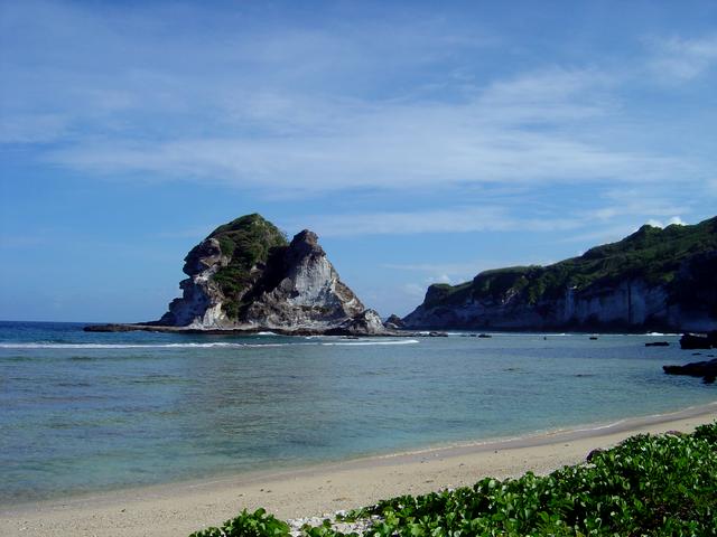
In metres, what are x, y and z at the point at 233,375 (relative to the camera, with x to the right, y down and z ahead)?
(-7.15, 6.13, 37.19)

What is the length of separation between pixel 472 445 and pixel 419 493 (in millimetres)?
5656

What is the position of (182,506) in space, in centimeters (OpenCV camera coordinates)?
(-302, 408, 1112)

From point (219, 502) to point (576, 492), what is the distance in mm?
6173

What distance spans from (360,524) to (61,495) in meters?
6.40

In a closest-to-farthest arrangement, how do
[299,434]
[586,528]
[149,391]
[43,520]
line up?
[586,528]
[43,520]
[299,434]
[149,391]

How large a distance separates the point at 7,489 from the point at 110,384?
19.4m

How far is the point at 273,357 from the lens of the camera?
54406 millimetres

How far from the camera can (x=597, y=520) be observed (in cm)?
710

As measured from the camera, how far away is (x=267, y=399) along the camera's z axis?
1033 inches

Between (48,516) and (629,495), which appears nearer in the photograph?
(629,495)

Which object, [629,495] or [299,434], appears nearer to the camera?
[629,495]

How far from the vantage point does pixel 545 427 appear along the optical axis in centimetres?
2053

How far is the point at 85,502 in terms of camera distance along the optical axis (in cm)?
1148

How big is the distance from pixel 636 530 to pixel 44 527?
27.7 feet

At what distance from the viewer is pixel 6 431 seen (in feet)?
58.2

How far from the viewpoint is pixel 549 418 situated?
880 inches

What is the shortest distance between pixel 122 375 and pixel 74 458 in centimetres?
2189

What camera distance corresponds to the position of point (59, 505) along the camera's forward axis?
11.3m

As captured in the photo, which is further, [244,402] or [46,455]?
[244,402]

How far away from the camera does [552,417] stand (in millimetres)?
22641

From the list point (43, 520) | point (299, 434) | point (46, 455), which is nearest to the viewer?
point (43, 520)

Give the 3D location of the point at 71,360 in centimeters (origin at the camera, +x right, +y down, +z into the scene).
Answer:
(-2013, 647, 4550)
